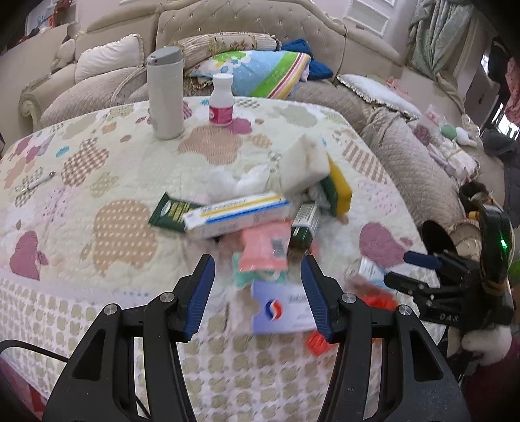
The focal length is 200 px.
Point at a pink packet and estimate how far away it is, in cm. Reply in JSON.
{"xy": [266, 242], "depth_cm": 20.5}
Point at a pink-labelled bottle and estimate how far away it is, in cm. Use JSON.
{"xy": [221, 100], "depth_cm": 33.9}
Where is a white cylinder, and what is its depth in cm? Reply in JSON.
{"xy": [165, 78], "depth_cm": 23.8}
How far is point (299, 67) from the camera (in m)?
0.879
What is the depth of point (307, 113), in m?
0.489
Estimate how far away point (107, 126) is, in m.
0.346
